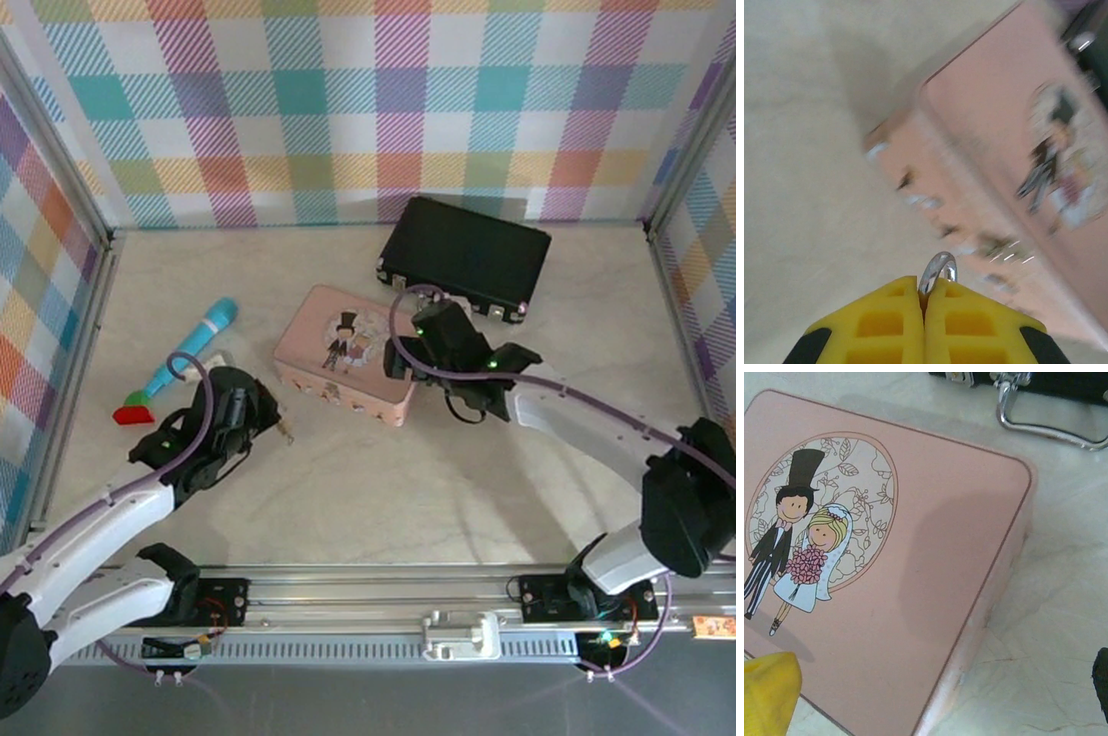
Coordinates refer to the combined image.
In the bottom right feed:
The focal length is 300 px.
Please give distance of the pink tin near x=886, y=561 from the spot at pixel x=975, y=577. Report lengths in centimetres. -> about 5.4cm
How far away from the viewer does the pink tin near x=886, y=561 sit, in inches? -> about 6.9in
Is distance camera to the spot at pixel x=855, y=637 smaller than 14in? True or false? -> true
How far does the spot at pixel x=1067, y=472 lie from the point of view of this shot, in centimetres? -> about 24.0cm
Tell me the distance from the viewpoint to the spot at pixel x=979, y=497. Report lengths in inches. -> about 6.5in
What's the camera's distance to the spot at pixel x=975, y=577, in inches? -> about 6.1in
